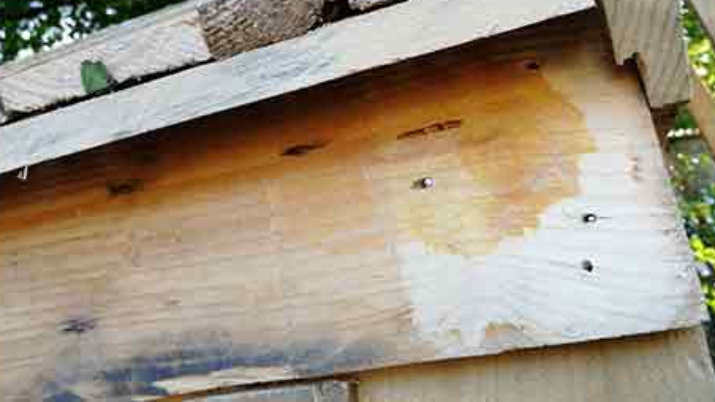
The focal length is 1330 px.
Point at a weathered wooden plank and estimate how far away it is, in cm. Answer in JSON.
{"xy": [562, 375], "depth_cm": 55.4}
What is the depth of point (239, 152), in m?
0.610
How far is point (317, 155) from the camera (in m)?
0.594
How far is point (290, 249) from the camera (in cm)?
59.7
